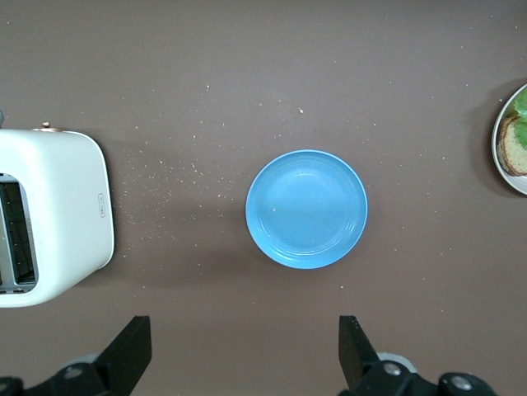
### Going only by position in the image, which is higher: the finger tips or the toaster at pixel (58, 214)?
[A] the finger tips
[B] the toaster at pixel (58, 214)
[B]

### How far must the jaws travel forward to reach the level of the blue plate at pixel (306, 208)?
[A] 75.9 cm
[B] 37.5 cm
[B]

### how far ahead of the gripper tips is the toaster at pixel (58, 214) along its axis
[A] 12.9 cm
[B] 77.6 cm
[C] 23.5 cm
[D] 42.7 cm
[C]

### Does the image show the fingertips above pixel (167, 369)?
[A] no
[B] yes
[B]

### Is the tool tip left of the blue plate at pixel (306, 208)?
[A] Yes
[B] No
[A]

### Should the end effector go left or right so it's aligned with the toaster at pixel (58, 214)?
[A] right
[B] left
[B]

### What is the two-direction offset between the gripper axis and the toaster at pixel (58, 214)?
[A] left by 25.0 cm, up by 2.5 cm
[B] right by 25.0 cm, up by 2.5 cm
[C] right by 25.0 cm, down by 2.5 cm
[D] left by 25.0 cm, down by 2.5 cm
[A]

